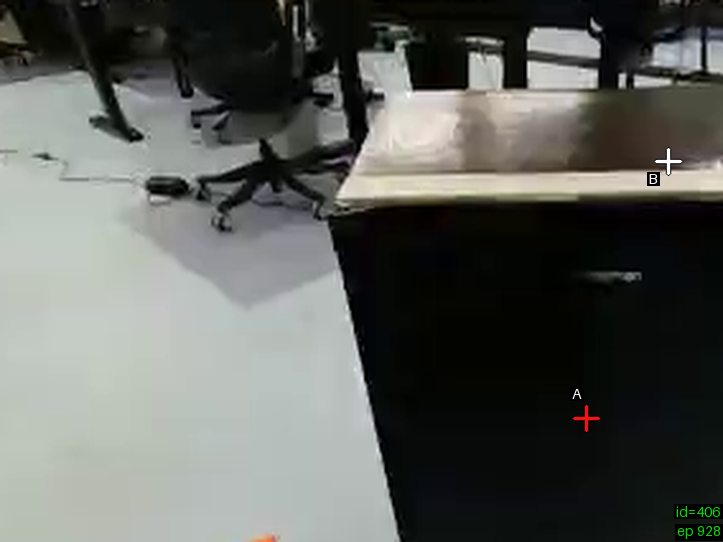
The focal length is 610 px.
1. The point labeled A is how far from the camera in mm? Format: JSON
{"answer_mm": 603}
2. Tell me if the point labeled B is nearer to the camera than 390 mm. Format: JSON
{"answer": false}
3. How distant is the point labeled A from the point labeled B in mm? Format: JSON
{"answer_mm": 273}
